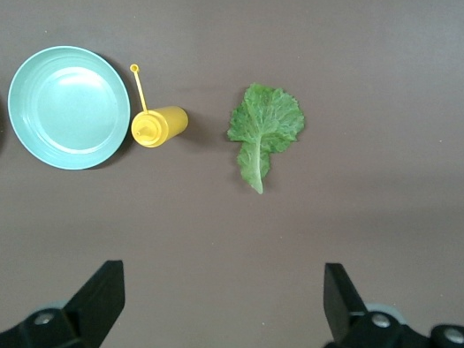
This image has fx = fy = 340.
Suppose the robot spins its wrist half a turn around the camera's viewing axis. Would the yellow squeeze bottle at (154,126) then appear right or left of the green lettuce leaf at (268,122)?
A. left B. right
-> B
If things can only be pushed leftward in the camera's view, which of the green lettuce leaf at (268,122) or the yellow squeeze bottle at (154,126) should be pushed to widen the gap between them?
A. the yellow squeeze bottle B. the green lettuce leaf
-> A
